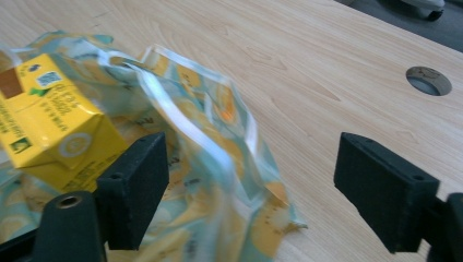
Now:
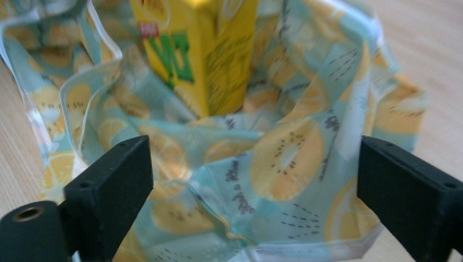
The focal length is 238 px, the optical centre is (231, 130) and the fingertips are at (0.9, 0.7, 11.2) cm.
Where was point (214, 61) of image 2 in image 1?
[81, 183]
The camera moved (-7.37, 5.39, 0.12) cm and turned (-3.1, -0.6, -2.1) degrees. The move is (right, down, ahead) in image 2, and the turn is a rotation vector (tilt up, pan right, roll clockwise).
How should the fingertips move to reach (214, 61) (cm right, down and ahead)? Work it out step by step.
Match in image 1: (81, 183)
Lens distortion: small
Corrected for the turn = (81, 183) rotated by (3.1, 0.6, 2.1) degrees = (84, 164)
Parallax in x = 84 - 214 = -130 px
Pixels from centre = 84 - 231 = -147 px
Depth = (focal length · move right - pixels from centre · move ahead) / parallax = (238 · (-7.37) - (-147) · 0.12) / (-130) = (-1754.06 - (-17.64)) / (-130) = -1736.42 / (-130) = 13.4 cm
Right of the camera = (x - centre x) · depth / focal length = (214 - 231) · 13.4 / 238 = -1.0 cm
Down from the camera = (y - centre y) · depth / focal length = (61 - 130) · 13.4 / 238 = -3.9 cm
From the fingertips = (right, down, depth) - fingertips = (-1.0, -3.9, 13.4) - (0.9, 0.7, 11.2) = (-1.9, -4.6, 2.2) cm
Between the fingers? no
